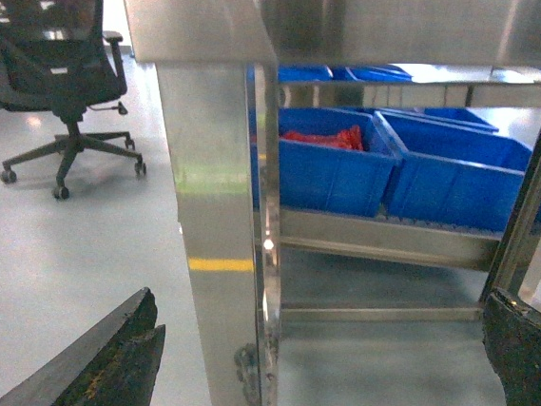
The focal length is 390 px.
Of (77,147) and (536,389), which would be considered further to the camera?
(77,147)

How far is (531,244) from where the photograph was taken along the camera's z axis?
0.787m

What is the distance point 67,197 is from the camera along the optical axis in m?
1.706

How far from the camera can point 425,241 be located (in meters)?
0.919

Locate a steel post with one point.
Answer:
(219, 248)

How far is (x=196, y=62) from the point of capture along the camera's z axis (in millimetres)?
140

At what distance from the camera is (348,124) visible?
3.772 ft

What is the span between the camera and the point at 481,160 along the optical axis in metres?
1.203

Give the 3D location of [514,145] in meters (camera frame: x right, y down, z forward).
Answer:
(0.755, -0.181, 1.149)

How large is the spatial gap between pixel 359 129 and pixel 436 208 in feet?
1.120

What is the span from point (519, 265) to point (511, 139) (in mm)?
509

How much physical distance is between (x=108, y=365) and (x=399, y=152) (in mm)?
892

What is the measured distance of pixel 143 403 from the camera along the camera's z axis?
8.7cm

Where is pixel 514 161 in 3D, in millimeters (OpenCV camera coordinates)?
(745, -129, 1133)

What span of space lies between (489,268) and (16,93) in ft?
5.837

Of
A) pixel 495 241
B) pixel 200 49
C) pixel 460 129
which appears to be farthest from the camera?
pixel 460 129

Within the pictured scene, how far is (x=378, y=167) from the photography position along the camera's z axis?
0.882 meters
